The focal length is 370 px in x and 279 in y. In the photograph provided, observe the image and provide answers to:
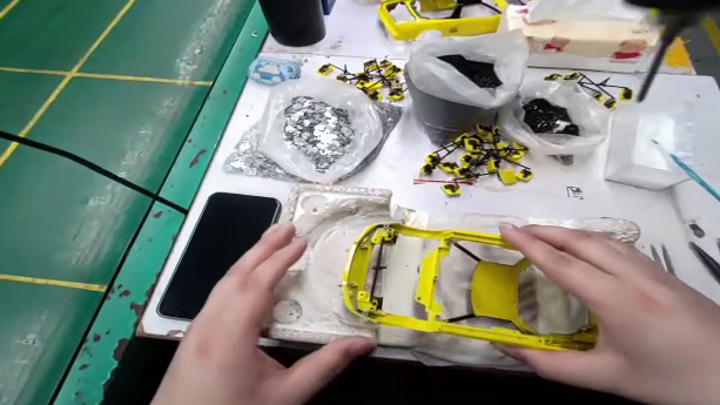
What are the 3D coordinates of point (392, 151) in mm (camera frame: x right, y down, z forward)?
(37, -78, 419)

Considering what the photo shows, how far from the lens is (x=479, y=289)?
12.43 inches

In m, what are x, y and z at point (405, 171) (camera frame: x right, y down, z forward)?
(0.051, -0.046, 0.407)

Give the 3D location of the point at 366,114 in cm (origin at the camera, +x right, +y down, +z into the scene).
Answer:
(0.7, -12.5, 38.9)

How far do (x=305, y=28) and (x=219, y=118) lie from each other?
8.15 inches

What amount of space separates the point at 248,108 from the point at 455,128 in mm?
254

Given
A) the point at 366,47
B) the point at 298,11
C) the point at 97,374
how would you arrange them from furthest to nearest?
the point at 366,47 > the point at 298,11 > the point at 97,374

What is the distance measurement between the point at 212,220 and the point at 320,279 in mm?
152

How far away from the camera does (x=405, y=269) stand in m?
0.342

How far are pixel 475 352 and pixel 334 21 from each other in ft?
1.958

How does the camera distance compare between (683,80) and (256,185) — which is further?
(683,80)

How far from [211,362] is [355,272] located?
11.3 centimetres

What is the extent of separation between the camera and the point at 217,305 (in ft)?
0.798

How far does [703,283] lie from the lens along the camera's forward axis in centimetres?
34.8

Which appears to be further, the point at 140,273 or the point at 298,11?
the point at 298,11

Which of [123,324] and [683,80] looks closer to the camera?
[123,324]

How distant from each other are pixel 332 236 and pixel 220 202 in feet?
0.460

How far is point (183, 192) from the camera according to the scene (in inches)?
16.29

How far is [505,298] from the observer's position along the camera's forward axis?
0.312 metres

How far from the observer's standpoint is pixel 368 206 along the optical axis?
0.339m

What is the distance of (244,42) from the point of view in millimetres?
528

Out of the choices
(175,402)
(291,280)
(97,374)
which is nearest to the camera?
(175,402)

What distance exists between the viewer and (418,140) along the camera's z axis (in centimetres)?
42.4
